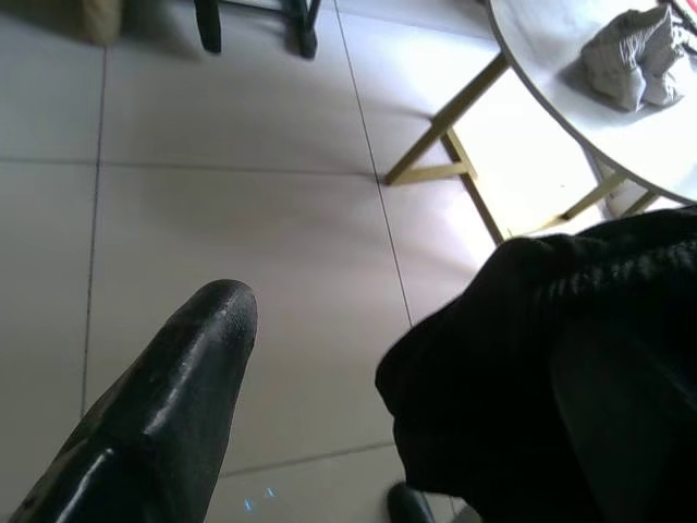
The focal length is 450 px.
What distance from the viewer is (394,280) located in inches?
35.90

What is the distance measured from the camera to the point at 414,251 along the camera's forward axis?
957 mm

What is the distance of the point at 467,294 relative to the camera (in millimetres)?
113

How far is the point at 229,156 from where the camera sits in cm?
88.0

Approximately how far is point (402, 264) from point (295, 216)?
246 millimetres

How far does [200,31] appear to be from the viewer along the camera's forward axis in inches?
35.66

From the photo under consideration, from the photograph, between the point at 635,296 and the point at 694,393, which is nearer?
the point at 694,393

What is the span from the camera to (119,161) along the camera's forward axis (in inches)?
32.02

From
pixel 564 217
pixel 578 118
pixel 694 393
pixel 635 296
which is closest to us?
pixel 694 393

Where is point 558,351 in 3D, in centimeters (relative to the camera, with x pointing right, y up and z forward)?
(4.5, -1.8, 9.3)

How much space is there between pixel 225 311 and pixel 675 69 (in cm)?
89.6

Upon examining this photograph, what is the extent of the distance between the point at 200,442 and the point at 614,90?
2.432ft

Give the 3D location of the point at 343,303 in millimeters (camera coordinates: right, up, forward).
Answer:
(-14, -68, 854)

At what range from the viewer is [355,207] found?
94.3 cm

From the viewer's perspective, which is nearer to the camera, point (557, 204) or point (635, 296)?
point (635, 296)

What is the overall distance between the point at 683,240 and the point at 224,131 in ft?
2.993

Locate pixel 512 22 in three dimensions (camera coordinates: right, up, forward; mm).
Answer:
(236, 361, 629)

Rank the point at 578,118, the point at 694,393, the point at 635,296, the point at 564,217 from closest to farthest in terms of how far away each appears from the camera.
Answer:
the point at 694,393, the point at 635,296, the point at 578,118, the point at 564,217

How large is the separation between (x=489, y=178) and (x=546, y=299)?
1138mm

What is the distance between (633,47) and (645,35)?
27 mm

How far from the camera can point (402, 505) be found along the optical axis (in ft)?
2.440

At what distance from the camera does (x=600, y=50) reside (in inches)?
23.85

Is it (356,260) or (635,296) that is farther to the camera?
(356,260)
